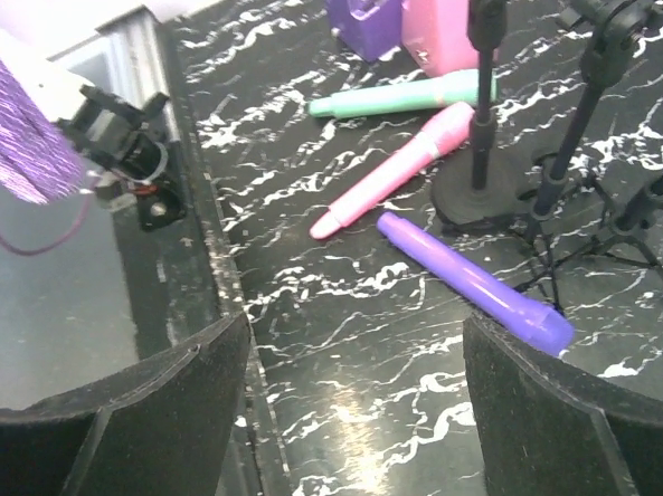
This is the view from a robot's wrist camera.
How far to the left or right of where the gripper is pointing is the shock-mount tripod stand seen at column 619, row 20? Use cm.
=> right: 11.9
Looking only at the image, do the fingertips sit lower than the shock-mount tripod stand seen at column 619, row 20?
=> yes
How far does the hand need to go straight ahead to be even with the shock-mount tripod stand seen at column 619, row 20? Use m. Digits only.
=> 0.129
